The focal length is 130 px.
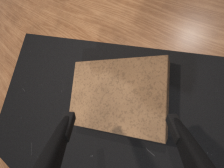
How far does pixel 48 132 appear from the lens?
262 mm

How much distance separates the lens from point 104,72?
19.1 centimetres

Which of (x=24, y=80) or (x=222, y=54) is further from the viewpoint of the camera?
(x=24, y=80)

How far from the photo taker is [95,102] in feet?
0.623

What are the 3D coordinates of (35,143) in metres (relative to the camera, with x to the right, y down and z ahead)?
(-0.157, 0.121, 0.275)

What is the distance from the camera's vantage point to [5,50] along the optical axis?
394 millimetres

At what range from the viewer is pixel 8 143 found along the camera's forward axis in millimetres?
314

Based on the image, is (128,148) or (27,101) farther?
(27,101)

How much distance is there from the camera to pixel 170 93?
6.92 inches

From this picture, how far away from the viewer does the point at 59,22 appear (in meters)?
0.303

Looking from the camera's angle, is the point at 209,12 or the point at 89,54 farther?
the point at 89,54

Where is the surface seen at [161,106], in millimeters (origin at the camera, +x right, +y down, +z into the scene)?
(56, 25, 150)

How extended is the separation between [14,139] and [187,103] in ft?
1.183

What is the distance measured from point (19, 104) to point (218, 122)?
0.382 m

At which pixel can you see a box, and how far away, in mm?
[123, 96], 172 mm

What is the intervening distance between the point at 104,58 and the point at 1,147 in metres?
0.338

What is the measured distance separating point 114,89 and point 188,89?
0.304ft

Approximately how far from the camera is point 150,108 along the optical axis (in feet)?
0.509
